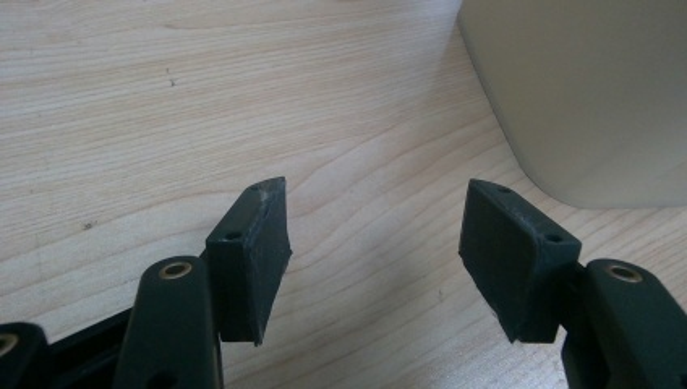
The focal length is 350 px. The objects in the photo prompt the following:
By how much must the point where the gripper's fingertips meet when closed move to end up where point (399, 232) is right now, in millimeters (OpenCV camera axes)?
(11, 7, 18)

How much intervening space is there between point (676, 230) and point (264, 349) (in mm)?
169

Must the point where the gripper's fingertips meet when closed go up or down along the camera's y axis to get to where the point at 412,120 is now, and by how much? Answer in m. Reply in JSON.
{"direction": "up", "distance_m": 0.041}

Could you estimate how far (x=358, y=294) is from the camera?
11.9cm

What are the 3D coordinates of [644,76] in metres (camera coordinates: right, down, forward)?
(0.087, -0.034, 0.101)

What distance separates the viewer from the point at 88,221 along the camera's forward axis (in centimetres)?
12.1

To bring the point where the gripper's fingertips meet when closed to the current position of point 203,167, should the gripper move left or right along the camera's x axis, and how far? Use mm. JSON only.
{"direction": "left", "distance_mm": 64}

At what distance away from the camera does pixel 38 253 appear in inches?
4.50

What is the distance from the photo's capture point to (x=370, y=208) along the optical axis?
0.443ft

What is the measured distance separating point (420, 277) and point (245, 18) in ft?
0.505

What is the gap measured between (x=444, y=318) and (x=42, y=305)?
127 mm

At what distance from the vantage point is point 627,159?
0.385 ft

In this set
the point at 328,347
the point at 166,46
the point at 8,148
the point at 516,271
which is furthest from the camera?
the point at 166,46

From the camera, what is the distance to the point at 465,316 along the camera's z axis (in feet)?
0.388

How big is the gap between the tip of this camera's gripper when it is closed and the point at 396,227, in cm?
2.2

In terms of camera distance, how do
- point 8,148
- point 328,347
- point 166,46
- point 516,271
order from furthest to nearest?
1. point 166,46
2. point 8,148
3. point 328,347
4. point 516,271

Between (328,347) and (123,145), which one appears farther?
(123,145)

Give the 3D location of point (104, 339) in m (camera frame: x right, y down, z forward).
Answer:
(-0.043, 0.026, 0.062)

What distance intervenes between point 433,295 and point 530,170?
72 millimetres

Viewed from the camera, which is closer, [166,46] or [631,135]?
[631,135]

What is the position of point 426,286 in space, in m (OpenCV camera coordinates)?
(0.029, 0.032, 0.122)

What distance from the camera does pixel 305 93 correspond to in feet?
0.525

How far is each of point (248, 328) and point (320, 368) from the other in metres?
0.044

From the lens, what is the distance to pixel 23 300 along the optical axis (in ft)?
0.352

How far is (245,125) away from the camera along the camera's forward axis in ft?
0.485

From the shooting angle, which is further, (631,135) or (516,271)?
(631,135)
